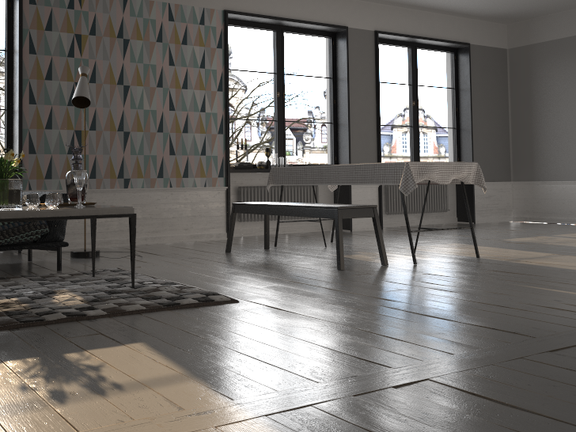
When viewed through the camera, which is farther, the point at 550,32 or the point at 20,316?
the point at 550,32

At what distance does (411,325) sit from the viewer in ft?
10.5

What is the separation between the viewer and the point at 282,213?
227 inches

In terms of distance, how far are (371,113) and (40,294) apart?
6012mm

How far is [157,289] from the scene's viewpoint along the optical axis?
13.5 feet

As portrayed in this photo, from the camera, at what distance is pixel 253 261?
5.76 meters

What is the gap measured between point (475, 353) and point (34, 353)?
1.67 metres

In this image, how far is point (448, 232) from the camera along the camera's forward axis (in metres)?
8.71

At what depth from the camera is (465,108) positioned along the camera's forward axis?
10271 mm

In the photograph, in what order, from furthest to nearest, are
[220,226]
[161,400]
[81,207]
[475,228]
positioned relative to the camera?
[475,228] → [220,226] → [81,207] → [161,400]

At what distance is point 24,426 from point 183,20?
20.6 ft

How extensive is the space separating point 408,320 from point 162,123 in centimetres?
477

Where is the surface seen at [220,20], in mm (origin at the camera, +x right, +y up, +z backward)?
(-771, 2227, -7816)

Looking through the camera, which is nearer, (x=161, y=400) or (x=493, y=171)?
(x=161, y=400)

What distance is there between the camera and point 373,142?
30.2ft

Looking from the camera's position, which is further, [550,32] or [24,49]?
[550,32]

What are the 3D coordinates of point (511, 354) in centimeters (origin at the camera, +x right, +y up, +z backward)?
(82, -50, -269)

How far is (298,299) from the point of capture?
3.91 m

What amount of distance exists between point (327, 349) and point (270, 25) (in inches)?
250

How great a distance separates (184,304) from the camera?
12.1 feet

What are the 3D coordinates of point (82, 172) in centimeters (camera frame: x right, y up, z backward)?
(-128, 27, -429)

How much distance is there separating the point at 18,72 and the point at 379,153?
468 cm

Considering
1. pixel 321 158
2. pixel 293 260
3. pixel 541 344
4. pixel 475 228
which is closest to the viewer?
pixel 541 344
